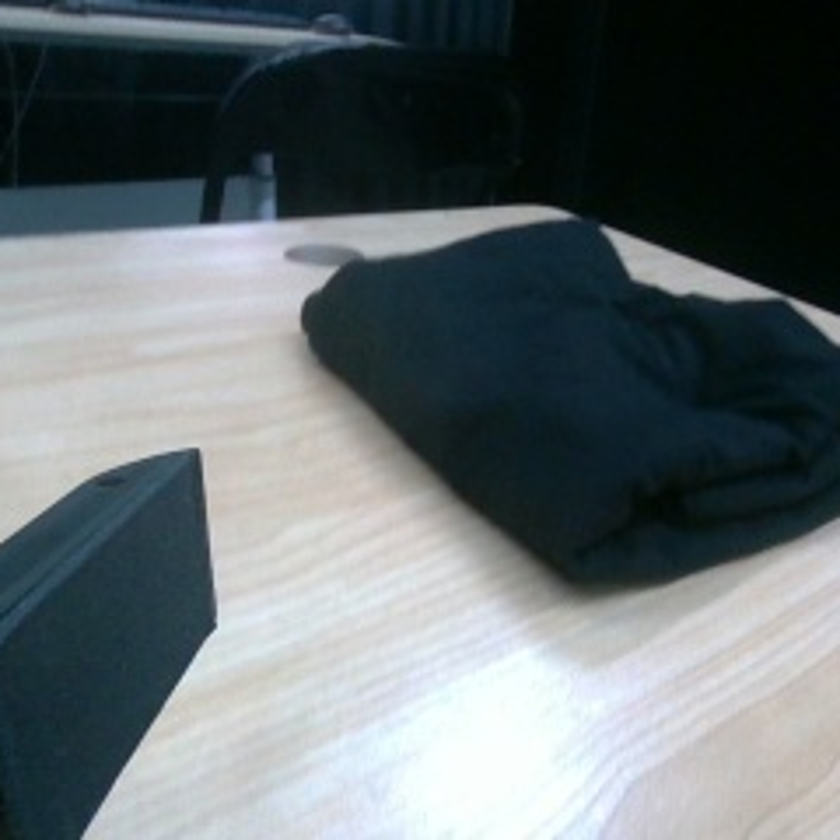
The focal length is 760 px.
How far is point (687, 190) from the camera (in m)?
1.296
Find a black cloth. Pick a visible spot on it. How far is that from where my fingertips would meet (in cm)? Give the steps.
Where the fingertips would meet: at (551, 471), depth ≈ 11.4 cm
Black cloth: at (652, 425), depth ≈ 23.0 cm
Ahead = object depth − fingertip depth = 23.0 − 11.4 = 11.6 cm
Right of the fingertips ≈ 4.1 cm
Down from the fingertips ≈ -0.6 cm
Distance = √(ahead² + right² + down²) = √(11.6² + 4.1² + (-0.6)²) = 12.3 cm
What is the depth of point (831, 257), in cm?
106.7
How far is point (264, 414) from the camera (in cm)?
29.4
